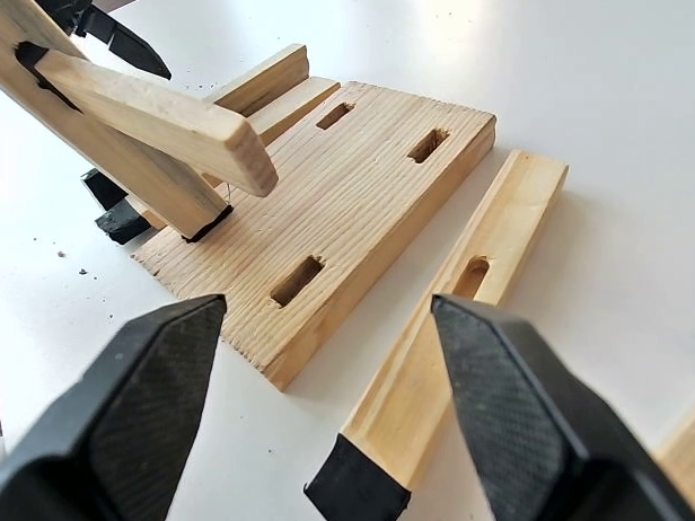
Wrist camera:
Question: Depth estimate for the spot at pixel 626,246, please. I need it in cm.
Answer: That's 17.5 centimetres.

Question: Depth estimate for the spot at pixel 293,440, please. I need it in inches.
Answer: Depth: 5.7 inches.

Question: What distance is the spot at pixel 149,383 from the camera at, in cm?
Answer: It's about 6.2 centimetres away.

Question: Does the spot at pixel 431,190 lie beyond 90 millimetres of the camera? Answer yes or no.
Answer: yes

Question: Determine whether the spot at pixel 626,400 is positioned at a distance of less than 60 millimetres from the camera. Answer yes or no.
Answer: no

